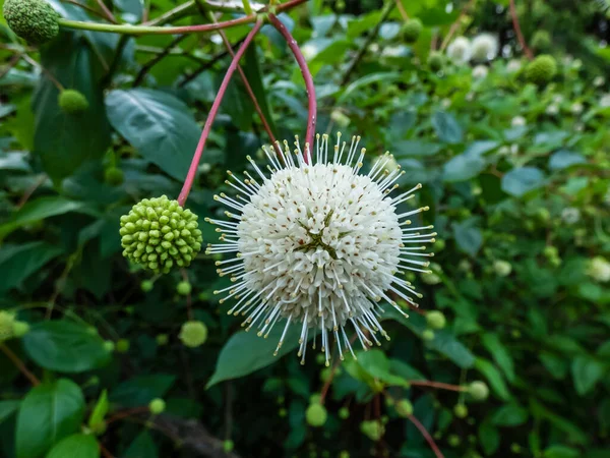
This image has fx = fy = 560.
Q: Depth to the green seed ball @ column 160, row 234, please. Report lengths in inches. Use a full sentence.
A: Along the camera's viewing axis, the green seed ball @ column 160, row 234 is 3.3 in out.
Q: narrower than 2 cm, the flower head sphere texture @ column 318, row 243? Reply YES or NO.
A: NO
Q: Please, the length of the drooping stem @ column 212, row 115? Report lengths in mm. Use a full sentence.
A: From one end to the other, the drooping stem @ column 212, row 115 is roughly 29 mm.
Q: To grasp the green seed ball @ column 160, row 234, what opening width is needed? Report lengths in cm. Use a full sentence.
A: The estimated width of the green seed ball @ column 160, row 234 is 1.2 cm.
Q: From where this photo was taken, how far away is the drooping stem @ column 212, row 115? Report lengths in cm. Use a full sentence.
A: The drooping stem @ column 212, row 115 lies at roughly 8.4 cm from the camera.
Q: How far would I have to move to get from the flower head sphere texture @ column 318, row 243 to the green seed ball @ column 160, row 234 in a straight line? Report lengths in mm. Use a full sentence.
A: Going straight from the flower head sphere texture @ column 318, row 243 to the green seed ball @ column 160, row 234 covers 26 mm.
